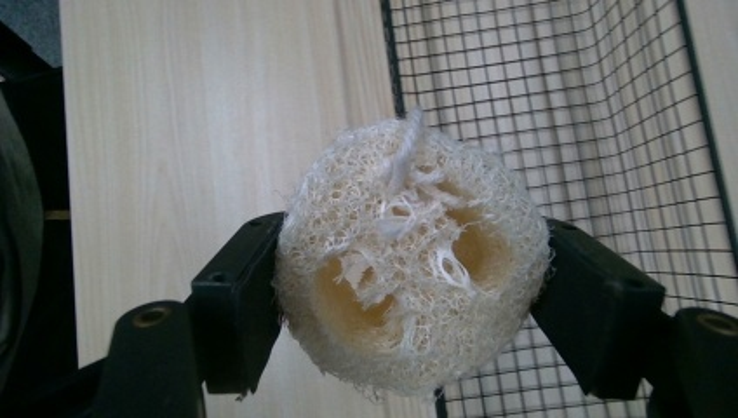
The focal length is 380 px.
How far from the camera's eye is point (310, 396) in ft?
0.830

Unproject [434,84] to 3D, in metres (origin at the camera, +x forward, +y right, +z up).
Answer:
(0.268, 0.047, 0.088)

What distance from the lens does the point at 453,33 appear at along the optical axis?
0.887ft

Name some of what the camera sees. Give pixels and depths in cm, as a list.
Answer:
- pale loofah sponge (409, 262): 7.0 cm

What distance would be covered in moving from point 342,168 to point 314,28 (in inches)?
9.77

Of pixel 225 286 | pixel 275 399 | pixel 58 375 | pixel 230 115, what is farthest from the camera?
pixel 58 375

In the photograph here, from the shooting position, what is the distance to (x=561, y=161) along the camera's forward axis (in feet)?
0.843

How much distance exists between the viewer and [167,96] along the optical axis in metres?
0.280

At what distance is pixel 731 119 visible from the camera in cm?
25.3

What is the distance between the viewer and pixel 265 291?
0.076 m

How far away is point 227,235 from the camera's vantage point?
0.875 feet

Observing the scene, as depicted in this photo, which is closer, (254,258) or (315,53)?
(254,258)

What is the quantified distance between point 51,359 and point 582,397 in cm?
45.1

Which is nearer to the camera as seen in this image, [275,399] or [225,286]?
[225,286]

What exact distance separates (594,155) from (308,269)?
25.2 cm

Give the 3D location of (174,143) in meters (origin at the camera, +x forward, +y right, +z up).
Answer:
(0.276, -0.142, 0.048)

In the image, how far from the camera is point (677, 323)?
0.061m

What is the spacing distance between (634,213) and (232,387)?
273mm
